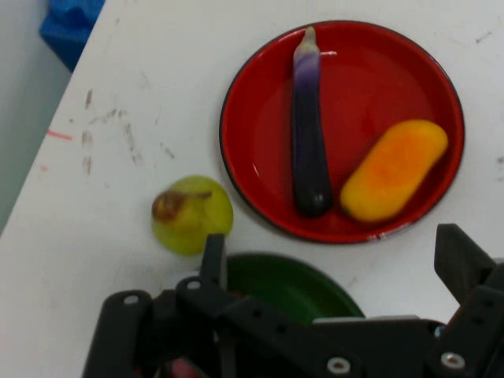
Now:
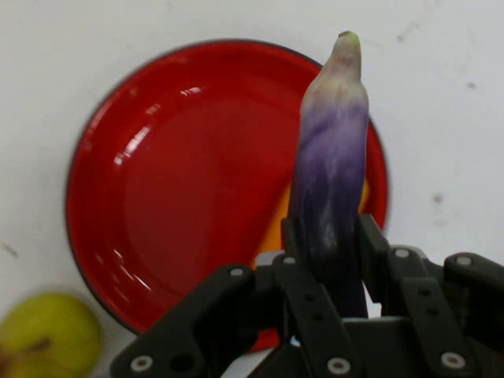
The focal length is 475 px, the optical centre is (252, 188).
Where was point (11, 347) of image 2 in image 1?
[187, 191]
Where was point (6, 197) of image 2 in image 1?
[173, 118]
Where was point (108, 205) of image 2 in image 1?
[247, 130]
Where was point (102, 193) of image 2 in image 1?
[244, 120]
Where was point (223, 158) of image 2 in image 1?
[334, 108]
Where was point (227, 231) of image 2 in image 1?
[332, 159]
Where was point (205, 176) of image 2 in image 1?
[320, 119]
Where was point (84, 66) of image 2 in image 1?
[240, 37]
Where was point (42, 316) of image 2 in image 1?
[203, 183]
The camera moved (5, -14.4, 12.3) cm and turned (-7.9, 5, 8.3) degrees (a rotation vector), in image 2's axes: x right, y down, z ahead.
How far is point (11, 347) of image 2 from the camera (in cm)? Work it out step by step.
Match in image 1: (187, 191)
Lens distortion: small
With the camera's turn undone = (187, 191) rotated by (7.9, -5, -8.3) degrees = (140, 138)
Parallax in y = 138 − 347 = -209 px
Pixels from centre = 138 − 188 = -50 px
Depth = (focal length × move down − pixels from centre × move ahead) / parallax = (475 × (-14.4) − (-50) × 12.3) / (-209) = (-6840 − (-615)) / (-209) = -6225 / (-209) = 29.8 cm
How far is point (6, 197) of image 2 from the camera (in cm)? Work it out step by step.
Match in image 1: (173, 118)
Lens distortion: small
With the camera's turn undone = (173, 118) rotated by (7.9, -5, -8.3) degrees = (112, 63)
Parallax in y = 63 − 197 = -134 px
Pixels from centre = 63 − 188 = -125 px
Depth = (focal length × move down − pixels from centre × move ahead) / parallax = (475 × (-14.4) − (-125) × 12.3) / (-134) = (-6840 − (-1537.5)) / (-134) = -5302.5 / (-134) = 39.6 cm
